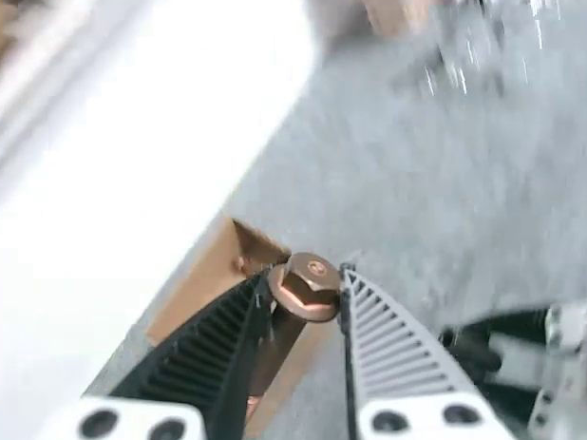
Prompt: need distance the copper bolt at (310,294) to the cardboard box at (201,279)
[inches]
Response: The cardboard box at (201,279) lies at a distance from the copper bolt at (310,294) of about 14.6 in.

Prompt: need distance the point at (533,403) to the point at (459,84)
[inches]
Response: The point at (459,84) lies at a distance from the point at (533,403) of about 14.5 in.

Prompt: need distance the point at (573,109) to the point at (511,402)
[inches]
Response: The point at (511,402) lies at a distance from the point at (573,109) of about 12.2 in.

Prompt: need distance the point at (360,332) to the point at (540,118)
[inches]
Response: The point at (540,118) lies at a distance from the point at (360,332) of about 16.2 in.

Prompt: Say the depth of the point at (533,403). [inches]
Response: Along the camera's viewing axis, the point at (533,403) is 8.5 in out.

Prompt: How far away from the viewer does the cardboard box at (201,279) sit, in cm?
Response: From the lens, the cardboard box at (201,279) is about 46.7 cm away.

